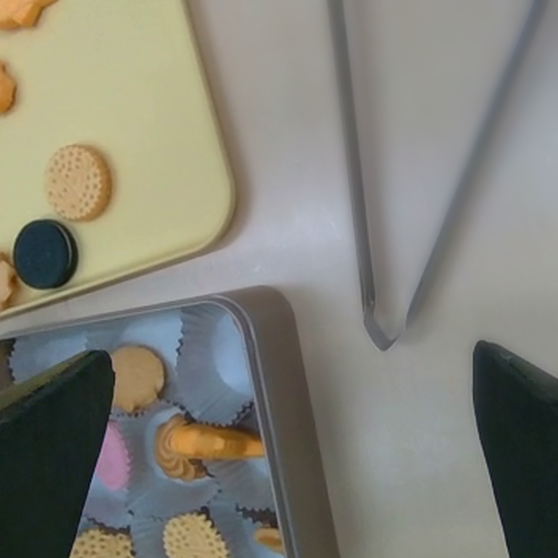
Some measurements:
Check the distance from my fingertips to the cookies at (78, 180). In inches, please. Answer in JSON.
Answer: {"answer_in": 11.5}
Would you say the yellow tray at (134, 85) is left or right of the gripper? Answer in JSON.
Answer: {"answer": "left"}
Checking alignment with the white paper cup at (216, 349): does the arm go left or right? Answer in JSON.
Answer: {"answer": "left"}
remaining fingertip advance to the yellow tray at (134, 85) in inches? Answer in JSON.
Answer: {"answer_in": 10.1}
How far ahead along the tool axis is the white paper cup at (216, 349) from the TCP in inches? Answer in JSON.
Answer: {"answer_in": 4.6}
